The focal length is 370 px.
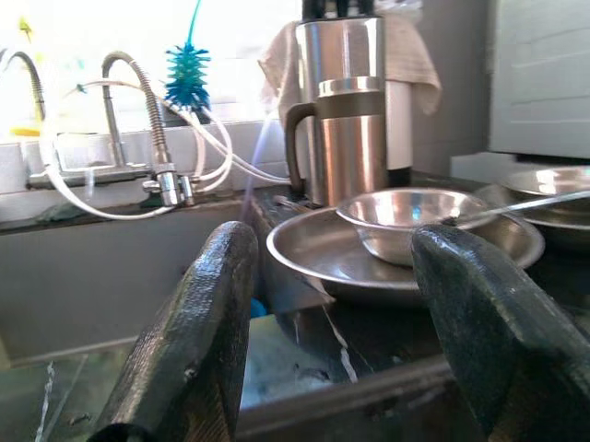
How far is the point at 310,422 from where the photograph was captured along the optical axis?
18.5 centimetres

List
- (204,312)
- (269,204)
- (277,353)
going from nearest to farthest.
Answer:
(204,312), (277,353), (269,204)

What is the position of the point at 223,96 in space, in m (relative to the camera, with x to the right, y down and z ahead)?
(-0.141, -0.235, 0.723)

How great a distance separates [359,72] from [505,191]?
0.226 meters

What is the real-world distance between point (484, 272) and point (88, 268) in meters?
0.655

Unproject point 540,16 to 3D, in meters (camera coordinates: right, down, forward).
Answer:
(0.356, -0.288, 0.526)

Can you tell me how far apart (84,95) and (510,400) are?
67.5 centimetres

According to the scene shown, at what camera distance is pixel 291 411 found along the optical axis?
0.180 m

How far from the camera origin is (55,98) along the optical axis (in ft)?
1.873

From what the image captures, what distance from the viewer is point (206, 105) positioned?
0.492m

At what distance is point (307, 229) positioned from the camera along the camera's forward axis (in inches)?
13.91

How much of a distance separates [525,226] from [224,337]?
273 mm

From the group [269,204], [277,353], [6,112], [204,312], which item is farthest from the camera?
[6,112]

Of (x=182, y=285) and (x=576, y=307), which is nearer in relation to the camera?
(x=182, y=285)

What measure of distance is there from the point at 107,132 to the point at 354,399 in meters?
0.627

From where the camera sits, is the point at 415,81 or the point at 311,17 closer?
the point at 311,17

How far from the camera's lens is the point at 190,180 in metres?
0.471

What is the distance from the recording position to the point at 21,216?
0.622 metres

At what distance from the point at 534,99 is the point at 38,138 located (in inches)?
31.83

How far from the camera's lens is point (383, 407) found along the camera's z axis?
19.4cm

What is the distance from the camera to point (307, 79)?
47.9 cm

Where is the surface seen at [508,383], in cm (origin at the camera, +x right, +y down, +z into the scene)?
(3.6, 2.9, 6.1)
